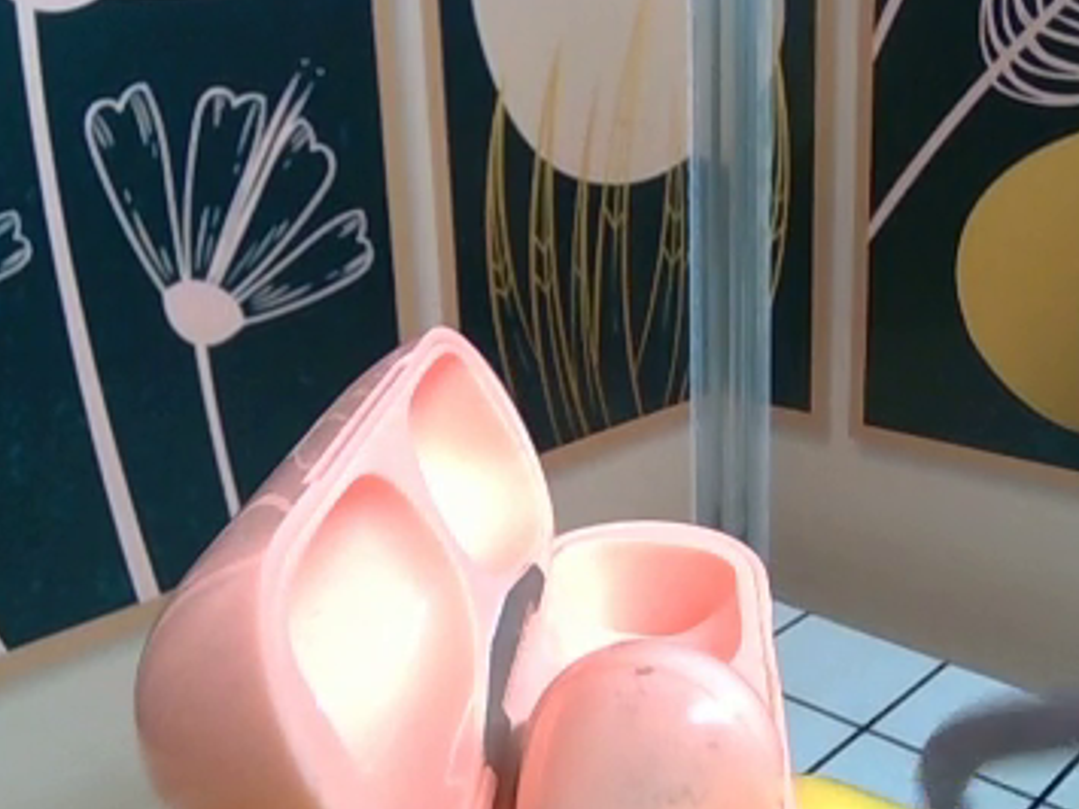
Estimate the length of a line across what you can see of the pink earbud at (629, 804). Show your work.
Real size ≈ 1.5 cm
Endpoints: (518, 804), (779, 804)
Apparent size = 779 - 518 = 261 px
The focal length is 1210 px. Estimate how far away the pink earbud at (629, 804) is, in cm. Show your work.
Distance from the camera = focal length · real size / apparent size = 1210 · 1.5 / 261 = 7.0 cm
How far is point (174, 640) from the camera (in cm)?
6.1
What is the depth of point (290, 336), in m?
0.618
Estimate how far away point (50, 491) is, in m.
0.541
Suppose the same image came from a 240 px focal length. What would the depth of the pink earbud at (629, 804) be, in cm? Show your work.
Distance from the camera = focal length · real size / apparent size = 240 · 1.5 / 261 = 1.4 cm
